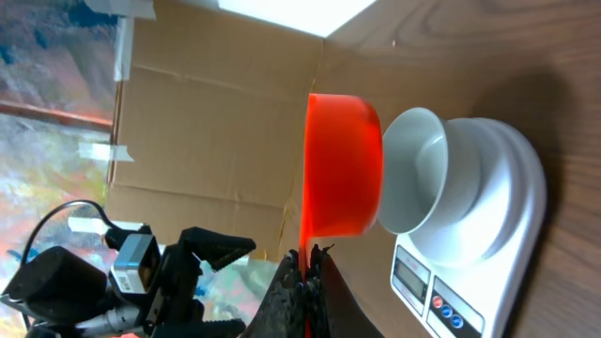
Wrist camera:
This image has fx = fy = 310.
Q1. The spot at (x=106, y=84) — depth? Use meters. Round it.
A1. 0.93 m

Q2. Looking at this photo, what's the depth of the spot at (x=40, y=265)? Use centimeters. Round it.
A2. 30 cm

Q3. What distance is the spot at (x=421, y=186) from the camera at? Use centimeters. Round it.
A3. 33 cm

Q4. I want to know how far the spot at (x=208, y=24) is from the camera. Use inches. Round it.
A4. 37 in

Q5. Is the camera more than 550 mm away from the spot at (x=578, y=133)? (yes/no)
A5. No

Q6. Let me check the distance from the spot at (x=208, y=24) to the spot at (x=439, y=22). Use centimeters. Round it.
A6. 75 cm

